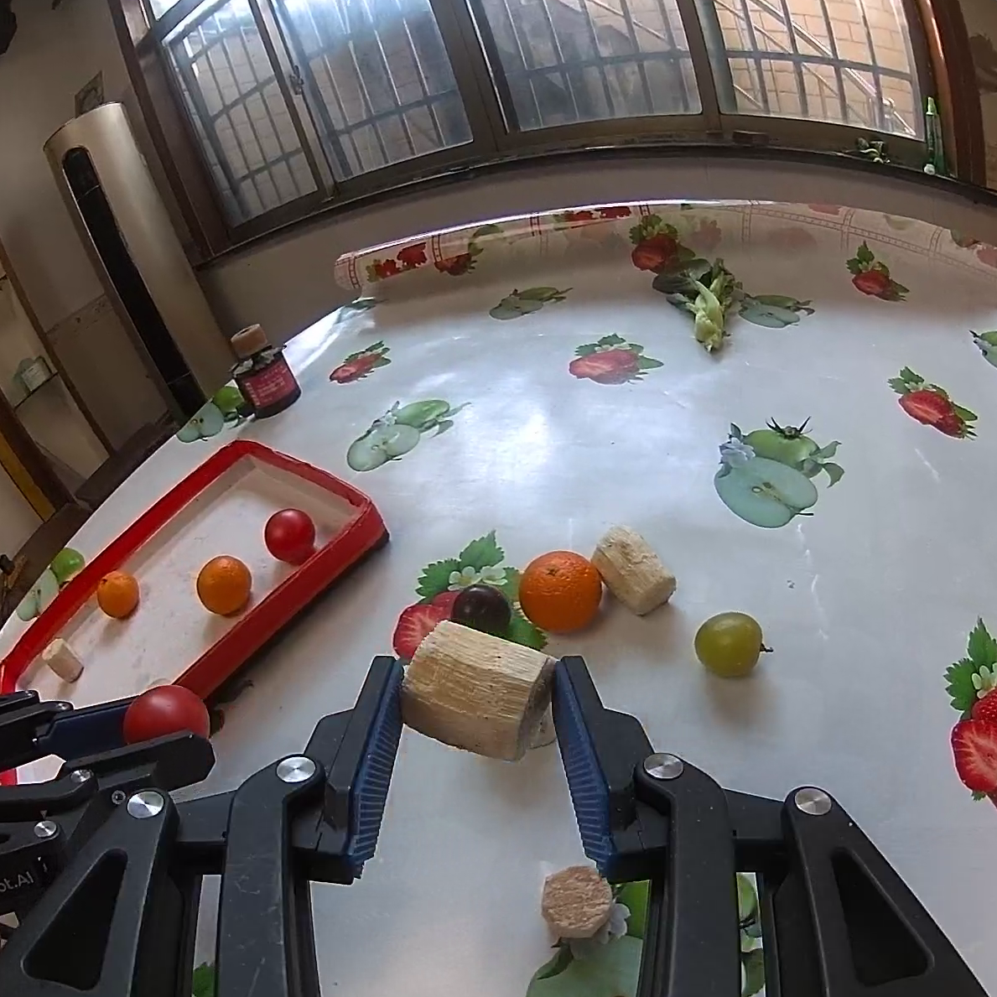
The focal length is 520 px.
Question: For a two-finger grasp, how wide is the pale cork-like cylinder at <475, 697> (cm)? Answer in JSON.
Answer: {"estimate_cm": 3.2}

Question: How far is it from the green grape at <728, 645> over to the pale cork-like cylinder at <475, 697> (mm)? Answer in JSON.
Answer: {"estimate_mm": 119}

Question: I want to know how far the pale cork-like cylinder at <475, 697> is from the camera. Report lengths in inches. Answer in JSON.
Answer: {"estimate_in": 4.3}

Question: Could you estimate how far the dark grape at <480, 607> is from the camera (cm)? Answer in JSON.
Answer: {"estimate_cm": 22.3}

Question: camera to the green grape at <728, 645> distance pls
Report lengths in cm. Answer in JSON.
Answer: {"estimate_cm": 17.9}

